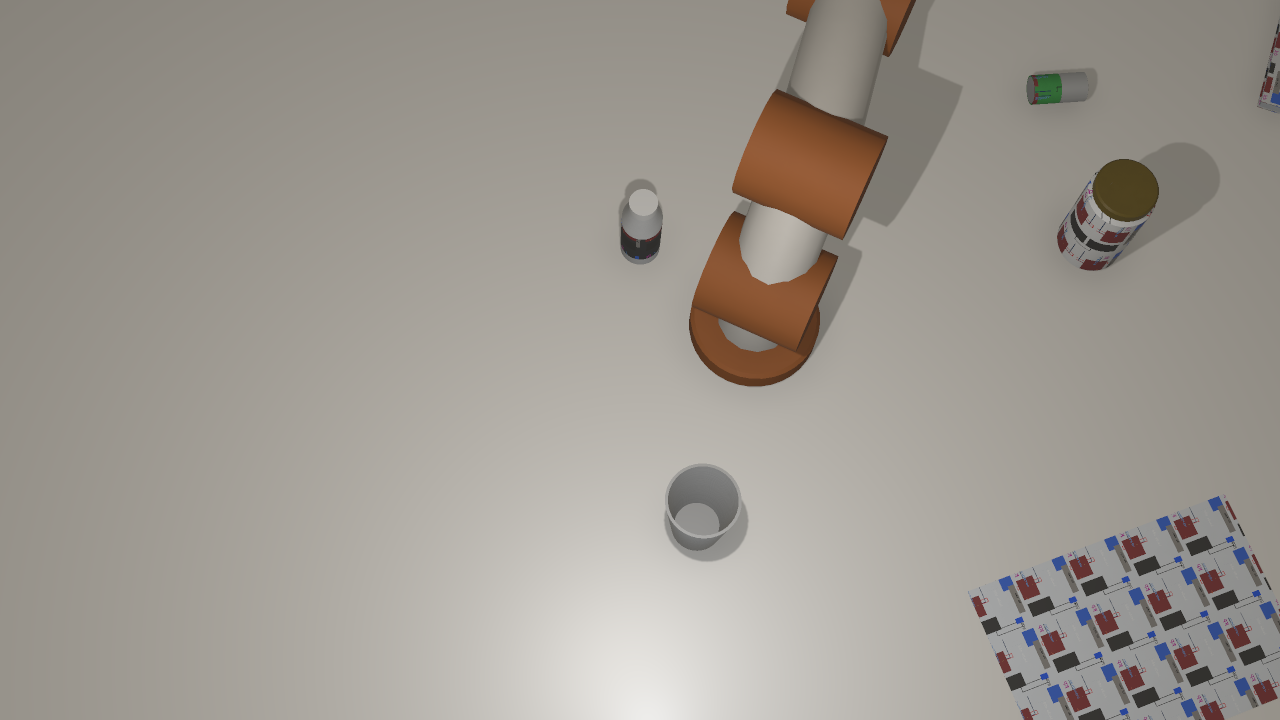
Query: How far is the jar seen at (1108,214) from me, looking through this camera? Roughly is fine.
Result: about 1.8 m
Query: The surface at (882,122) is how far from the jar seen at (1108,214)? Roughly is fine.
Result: about 0.3 m
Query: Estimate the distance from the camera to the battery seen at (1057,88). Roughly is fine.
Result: about 1.9 m
